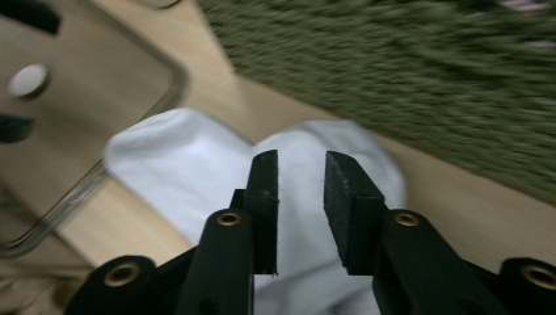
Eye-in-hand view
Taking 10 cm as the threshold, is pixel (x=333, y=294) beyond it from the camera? yes
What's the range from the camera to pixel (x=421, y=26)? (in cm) 10.5
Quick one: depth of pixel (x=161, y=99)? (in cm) 24.2
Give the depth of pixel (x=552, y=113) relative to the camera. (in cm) 11.0
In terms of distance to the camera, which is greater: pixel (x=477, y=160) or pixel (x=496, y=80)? pixel (x=477, y=160)
